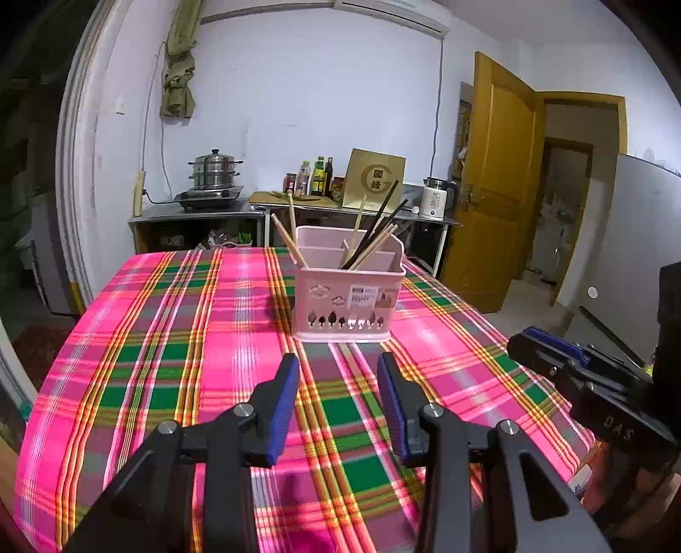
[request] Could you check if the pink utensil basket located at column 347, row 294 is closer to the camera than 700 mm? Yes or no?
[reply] yes
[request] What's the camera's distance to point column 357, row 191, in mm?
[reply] 1252
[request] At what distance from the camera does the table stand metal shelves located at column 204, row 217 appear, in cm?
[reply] 108.7
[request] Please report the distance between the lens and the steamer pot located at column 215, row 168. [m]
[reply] 1.143
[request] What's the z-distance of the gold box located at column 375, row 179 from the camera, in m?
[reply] 1.215
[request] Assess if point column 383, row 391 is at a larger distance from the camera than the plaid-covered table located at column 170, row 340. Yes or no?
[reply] no
